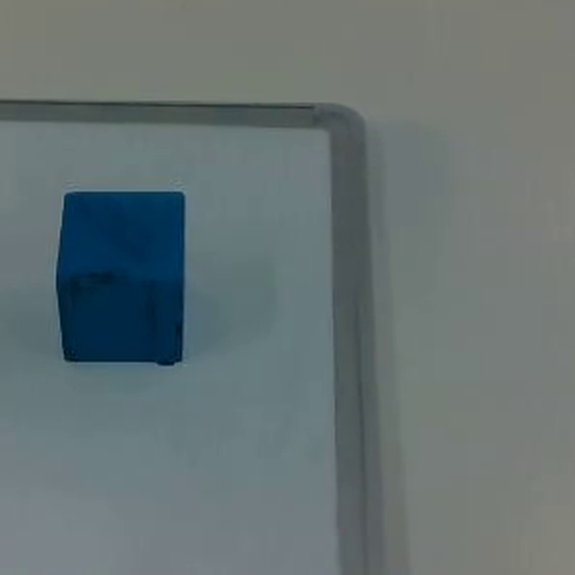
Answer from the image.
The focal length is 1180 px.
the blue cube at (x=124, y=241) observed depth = 459mm
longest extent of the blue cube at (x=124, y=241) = 68mm
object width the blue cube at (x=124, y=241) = 48mm
